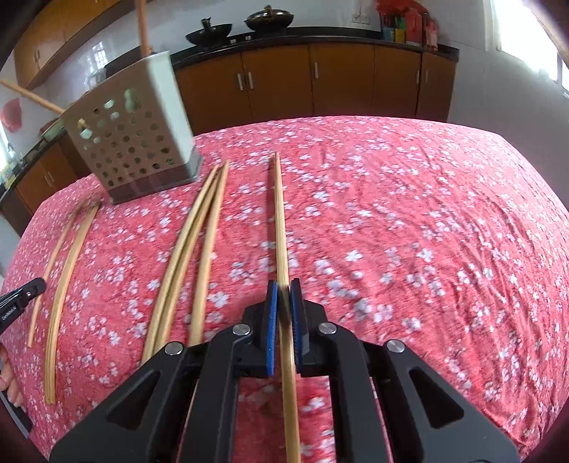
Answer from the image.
Say the depth of the surface at [182, 285]. Answer: 5.5 inches
From the camera, how far is the surface at [120, 317]? Answer: 4.9 inches
Looking at this photo, what's the depth of the surface at [387, 327]? Answer: 4.3 inches
